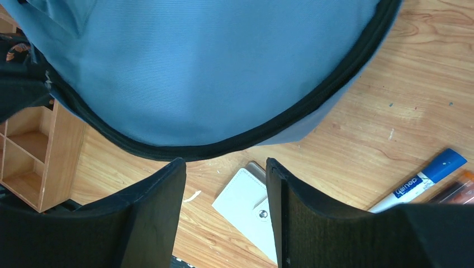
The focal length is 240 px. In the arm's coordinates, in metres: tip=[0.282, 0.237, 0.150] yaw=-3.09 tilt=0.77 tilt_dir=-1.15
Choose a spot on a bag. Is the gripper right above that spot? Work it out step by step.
Bag: pixel (199, 79)
Spot straight below the gripper: (268, 132)
Gap right in the picture ~ -0.032 m
Gap up in the picture ~ 0.054 m
Picture right, in the arm's axes = (cos(yaw), sin(yaw)) = (cos(-3.09), sin(-3.09)) = (-0.999, -0.052)
Picture up, in the arm's axes = (-sin(yaw), cos(yaw)) = (0.052, -0.999)
Move = gap right * picture right + gap up * picture up = -0.032 * (-0.999, -0.052) + 0.054 * (0.052, -0.999) = (0.035, -0.052) m
Target = tip + move = (0.282, 0.237) + (0.035, -0.052) = (0.317, 0.185) m
Length of the move = sqrt(0.035**2 + (-0.052)**2) = 0.063 m
Lined up (within 0.02 m)? 0.063 >= 0.02, so no
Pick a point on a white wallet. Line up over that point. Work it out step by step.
White wallet: pixel (241, 203)
Spot straight below the gripper: (268, 132)
Gap right in the picture ~ -0.027 m
Gap up in the picture ~ -0.085 m
Picture right, in the arm's axes = (cos(yaw), sin(yaw)) = (cos(-3.09), sin(-3.09)) = (-0.999, -0.052)
Picture up, in the arm's axes = (-sin(yaw), cos(yaw)) = (0.052, -0.999)
Move = gap right * picture right + gap up * picture up = -0.027 * (-0.999, -0.052) + (-0.085) * (0.052, -0.999) = (0.023, 0.086) m
Target = tip + move = (0.282, 0.237) + (0.023, 0.086) = (0.305, 0.323) m
Length of the move = sqrt(0.023**2 + 0.086**2) = 0.089 m
Lined up already (within 0.02 m)? 0.089 >= 0.02, so no
